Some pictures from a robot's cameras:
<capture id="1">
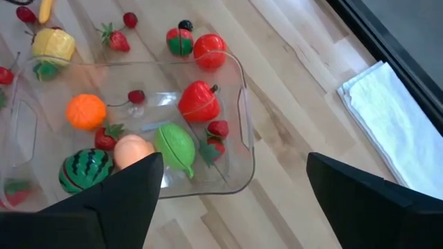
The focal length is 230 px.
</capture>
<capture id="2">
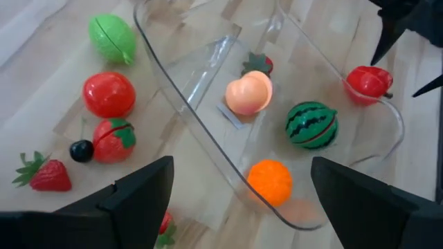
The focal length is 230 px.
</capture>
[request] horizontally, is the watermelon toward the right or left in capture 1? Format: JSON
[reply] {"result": "left"}
